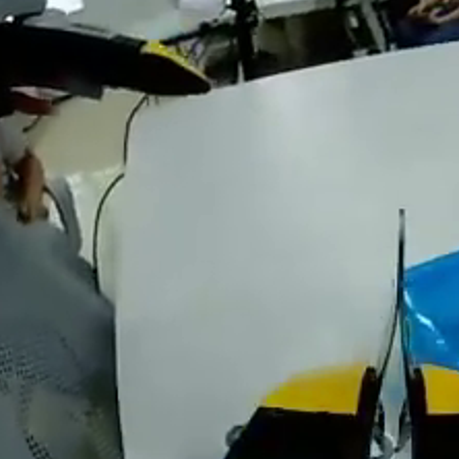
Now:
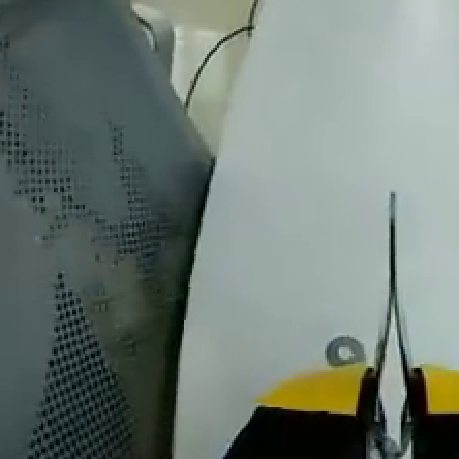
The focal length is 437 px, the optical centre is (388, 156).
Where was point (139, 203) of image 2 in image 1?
[70, 370]
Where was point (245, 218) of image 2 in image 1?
[152, 357]
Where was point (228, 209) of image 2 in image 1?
[139, 355]
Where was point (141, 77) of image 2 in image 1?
[38, 271]
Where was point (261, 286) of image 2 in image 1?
[178, 407]
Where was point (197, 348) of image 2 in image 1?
out of view
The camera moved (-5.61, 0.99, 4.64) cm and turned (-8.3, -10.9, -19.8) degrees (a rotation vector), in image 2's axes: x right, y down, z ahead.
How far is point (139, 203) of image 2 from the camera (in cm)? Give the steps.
Match in image 1: (70, 370)
Lens distortion: too large to triangulate
Depth ≈ 18.5 cm
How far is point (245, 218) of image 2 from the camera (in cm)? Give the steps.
Match in image 1: (152, 357)
Lens distortion: too large to triangulate
Depth ≈ 22.2 cm
